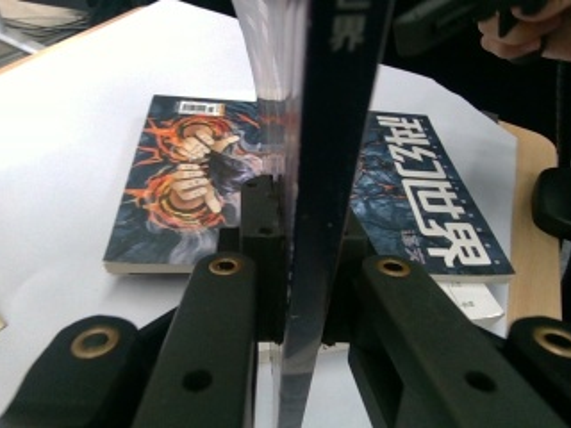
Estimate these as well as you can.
Is the separation between the point at <368, 361> and the camera under 20 centimetres? True or false?
=> true
Is the separation between the point at <140, 43> and the camera under 60 centimetres? True or false?
=> true
Is the separation between the point at <159, 166> and the camera under 17 centimetres? True or false?
=> false
Is the separation between the point at <45, 286> and the camera under 17 centimetres? True or false?
=> false
Is the separation between the point at <122, 245> and the camera under 10 centimetres? True or false?
=> false
